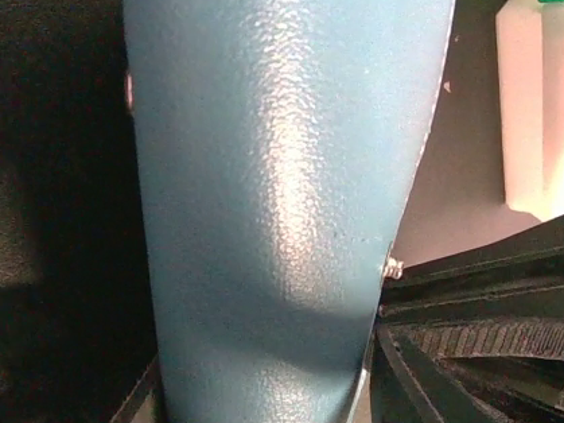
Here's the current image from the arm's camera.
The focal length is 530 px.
I want to know how far pixel (302, 197) is from the camera. In meters, please. A rough figure will do. Return JSON.

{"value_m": 0.06}

Tell me the distance from the camera to pixel (175, 214). In meters, please. A rough figure will do. Return JSON.

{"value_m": 0.06}

Camera-to-pixel (450, 86) range (meters)? A rough figure will do. Return JSON.

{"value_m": 0.18}

closer one? pixel (555, 206) / pixel (533, 241)
Return JSON.

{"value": "pixel (533, 241)"}

Next, the distance between pixel (175, 214) and pixel (555, 206). In meters, please. A rough figure will do. Return JSON.

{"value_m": 0.20}

Looking at this photo, what's the depth of pixel (4, 272) (meters)? A rough figure will do. Return JSON.

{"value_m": 0.07}

